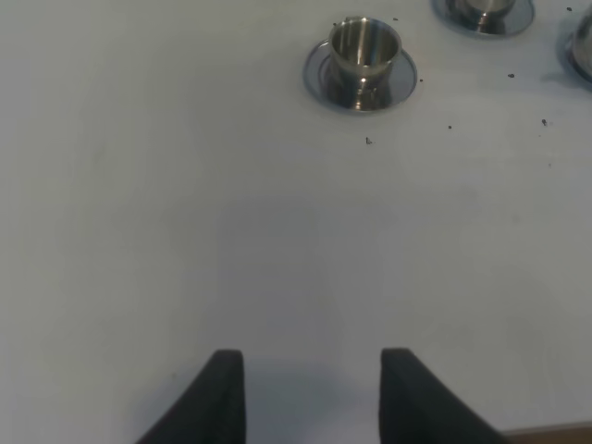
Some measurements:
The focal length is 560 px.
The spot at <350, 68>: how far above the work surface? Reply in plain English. Measured up from the work surface, the spot at <350, 68> is at 34mm.
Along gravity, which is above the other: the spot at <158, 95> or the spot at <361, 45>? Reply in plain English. The one that's higher is the spot at <361, 45>.
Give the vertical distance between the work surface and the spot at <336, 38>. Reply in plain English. The spot at <336, 38> is 35mm above the work surface.
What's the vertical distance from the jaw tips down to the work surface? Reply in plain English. The fingertips are 235mm off the work surface.
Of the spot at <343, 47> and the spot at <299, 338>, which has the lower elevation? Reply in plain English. The one that's lower is the spot at <299, 338>.
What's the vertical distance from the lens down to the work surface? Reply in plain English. The lens's height over the work surface is 355mm.
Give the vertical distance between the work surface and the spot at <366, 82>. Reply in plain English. Relative to the work surface, the height of the spot at <366, 82> is 20mm.
